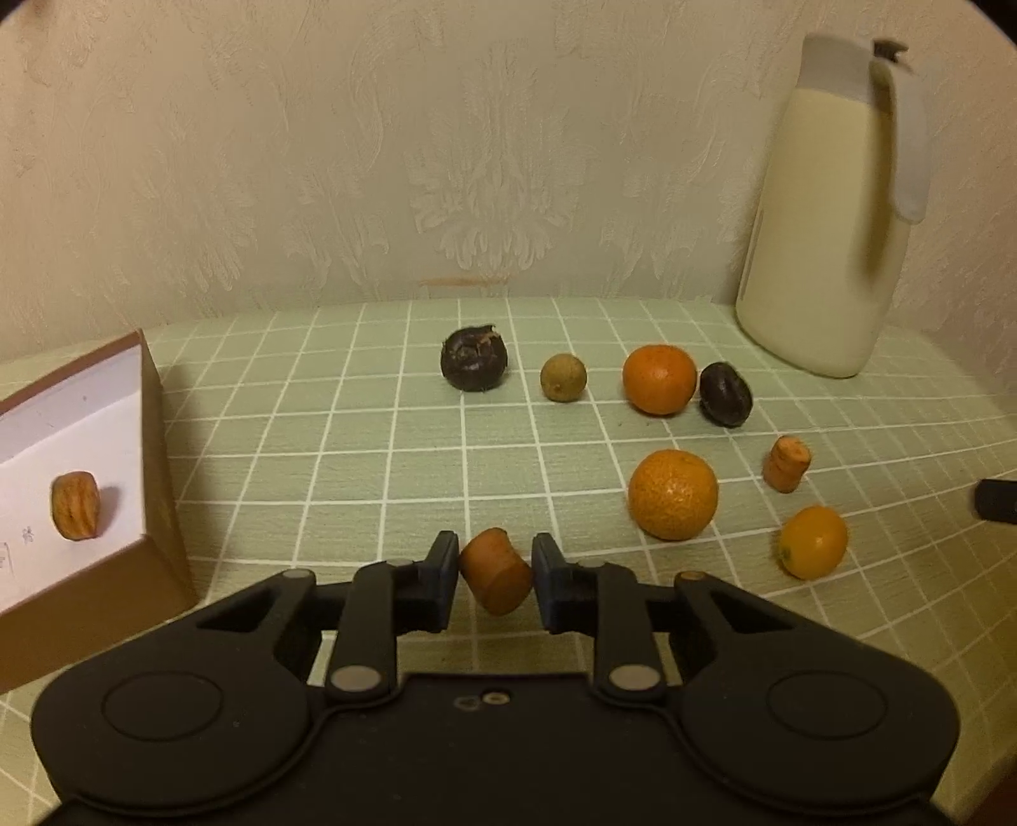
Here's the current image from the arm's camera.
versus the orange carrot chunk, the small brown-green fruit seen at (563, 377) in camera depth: farther
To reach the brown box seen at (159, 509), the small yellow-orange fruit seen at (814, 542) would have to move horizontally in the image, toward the left.
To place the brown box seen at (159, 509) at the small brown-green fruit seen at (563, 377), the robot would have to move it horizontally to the right in the image.
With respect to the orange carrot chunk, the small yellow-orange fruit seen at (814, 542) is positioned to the right in the frame.
